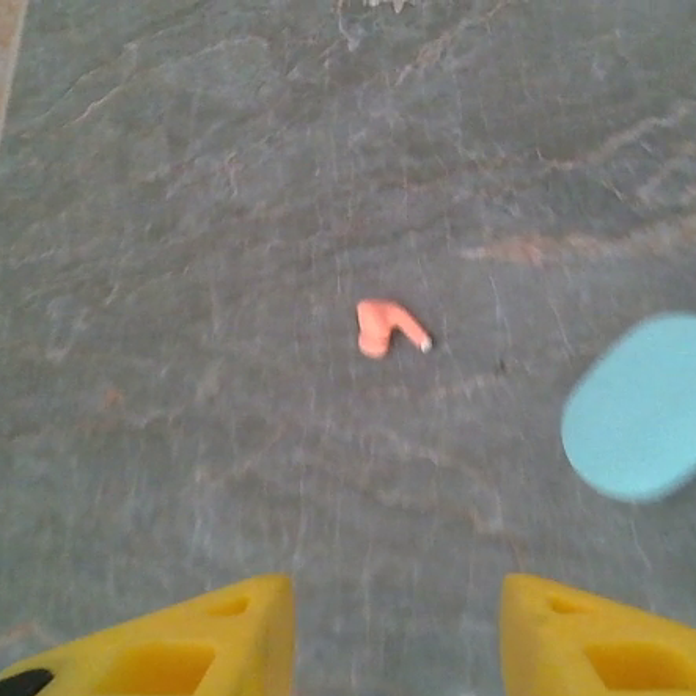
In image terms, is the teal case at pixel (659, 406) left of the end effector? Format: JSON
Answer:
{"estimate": false}
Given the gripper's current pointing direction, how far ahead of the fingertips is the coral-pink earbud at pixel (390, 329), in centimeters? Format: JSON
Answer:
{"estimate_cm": 15.9}
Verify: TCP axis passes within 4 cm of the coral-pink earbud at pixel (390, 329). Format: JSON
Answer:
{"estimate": true}
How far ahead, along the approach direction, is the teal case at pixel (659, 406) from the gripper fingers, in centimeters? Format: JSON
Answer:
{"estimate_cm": 8.7}
